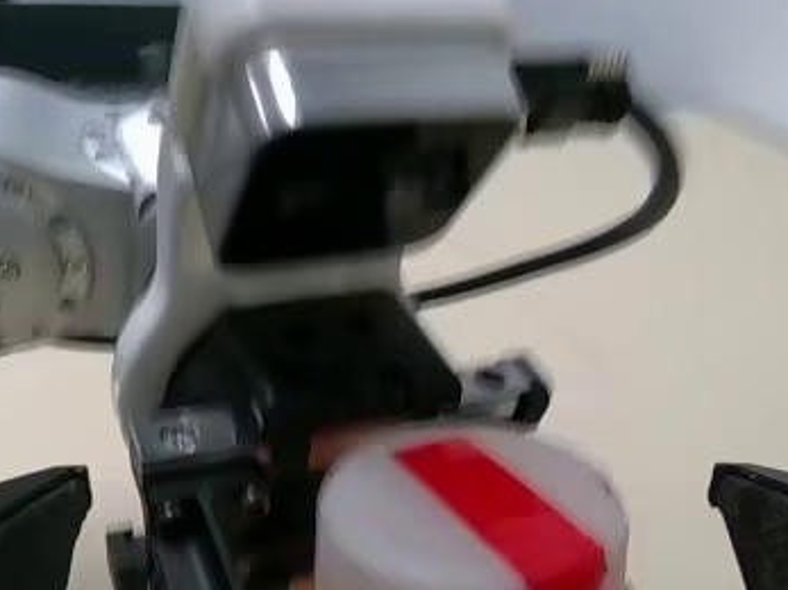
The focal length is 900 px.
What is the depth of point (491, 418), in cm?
16.5
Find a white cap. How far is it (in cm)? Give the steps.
Location: (471, 543)
Edges: (316, 572), (623, 572)
Size in pixels = 623 − 316 = 307 px
Real size ≈ 3.4 cm
Distance from the camera = focal length × real size / size in pixels = 900 × 3.4 / 307 = 10.0 cm
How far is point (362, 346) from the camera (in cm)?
15.8
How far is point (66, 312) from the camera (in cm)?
22.3
